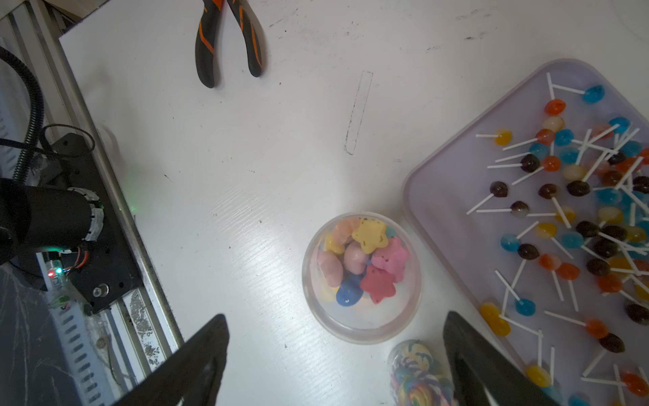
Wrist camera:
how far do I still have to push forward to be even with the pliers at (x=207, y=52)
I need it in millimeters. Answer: Approximately 246 millimeters.
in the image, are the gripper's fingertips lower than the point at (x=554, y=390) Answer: No.
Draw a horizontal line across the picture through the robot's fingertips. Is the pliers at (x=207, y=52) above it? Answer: Yes.
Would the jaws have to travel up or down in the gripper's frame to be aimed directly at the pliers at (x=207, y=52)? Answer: Up.
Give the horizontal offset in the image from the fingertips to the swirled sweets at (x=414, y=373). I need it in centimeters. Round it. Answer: 7 centimeters right.
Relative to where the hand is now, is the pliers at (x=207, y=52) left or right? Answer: Left.
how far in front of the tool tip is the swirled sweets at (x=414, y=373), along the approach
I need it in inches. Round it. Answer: Approximately 2 inches.
